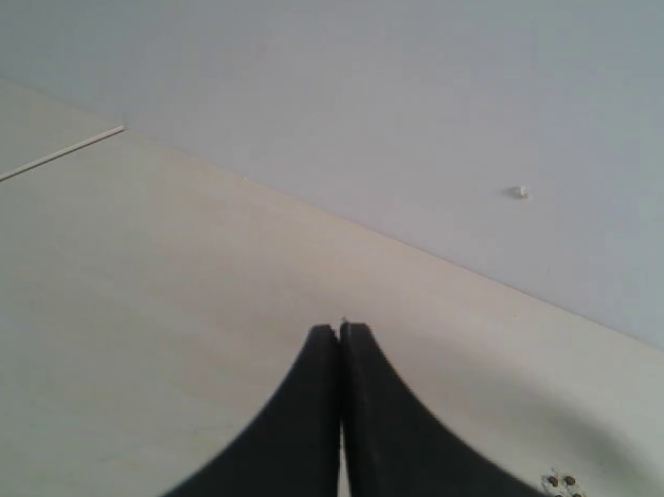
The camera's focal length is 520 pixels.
Q: What distance is the spot at pixel x=257, y=233 from the camera at?
A. 1148 mm B. 2231 mm C. 591 mm D. 4338 mm
A: C.
Q: Judge whether the spot at pixel x=205, y=96 lies more than 2000 mm away from the camera.
A. No B. Yes
A: A.
Q: does the spot at pixel x=43, y=460 sit closer to the lens than the spot at pixel x=257, y=17 does
A. Yes B. No
A: A.
